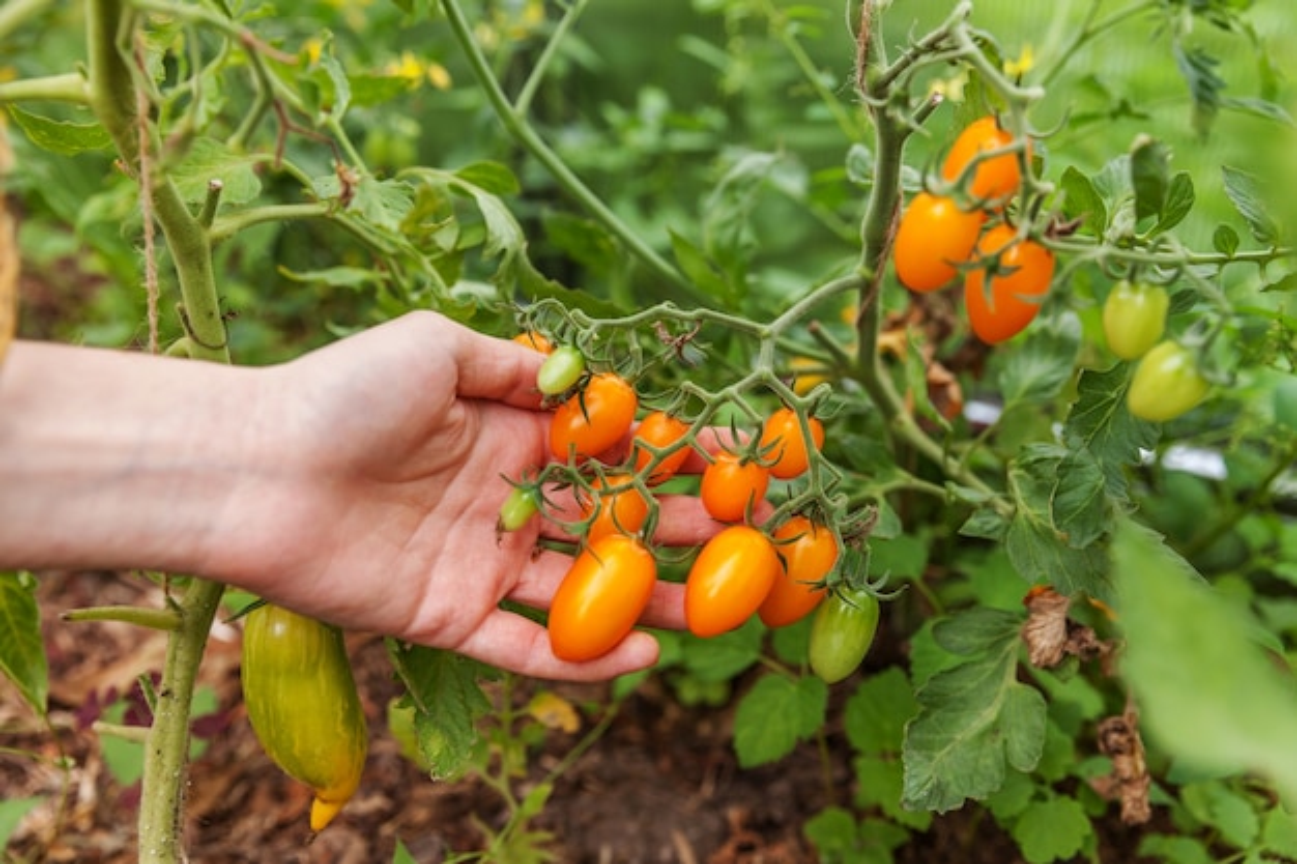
How far are the ripe tomato located at (601, 597) and the cluster of orange tomatoes located at (626, 512) from each other? A rough figure will do. Spell it out.

Three centimetres

Estimate, in the real 3D scene, the distance from the green unripe tomato located at (305, 705) to point (427, 373). A rough figure will do. Spell it out.

Twelve centimetres

Please report the distance between the lens and the ripe tomato located at (601, 597). A rough figure will do. Spell it out.

Fifty-one centimetres

Depth reading at the cluster of orange tomatoes located at (626, 512)? A rough figure will do. Spell it out.

Fifty-three centimetres

